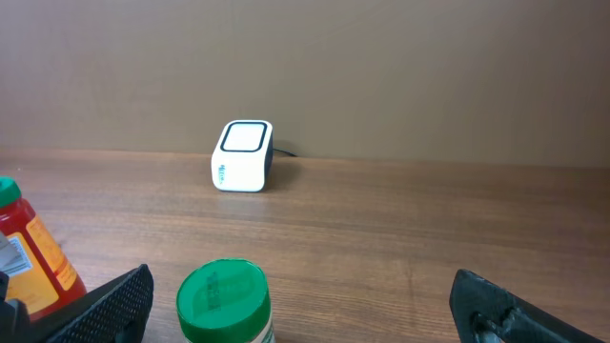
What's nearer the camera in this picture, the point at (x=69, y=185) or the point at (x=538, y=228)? point at (x=538, y=228)
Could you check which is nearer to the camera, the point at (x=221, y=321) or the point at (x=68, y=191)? point at (x=221, y=321)
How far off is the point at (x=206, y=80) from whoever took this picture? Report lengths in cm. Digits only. 60.3
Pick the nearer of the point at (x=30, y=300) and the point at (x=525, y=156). point at (x=30, y=300)
